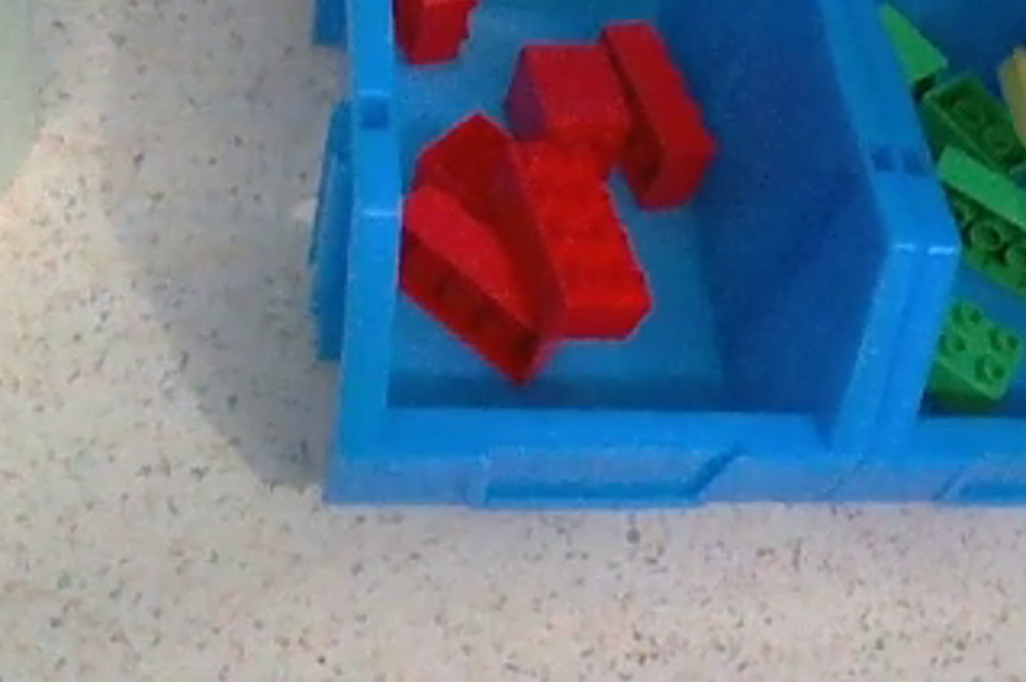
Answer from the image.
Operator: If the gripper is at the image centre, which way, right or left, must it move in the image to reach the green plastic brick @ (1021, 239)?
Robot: Right.
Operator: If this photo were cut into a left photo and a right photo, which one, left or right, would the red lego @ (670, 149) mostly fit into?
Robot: Right.
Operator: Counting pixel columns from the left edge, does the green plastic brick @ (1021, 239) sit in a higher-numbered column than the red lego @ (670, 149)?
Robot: Yes.
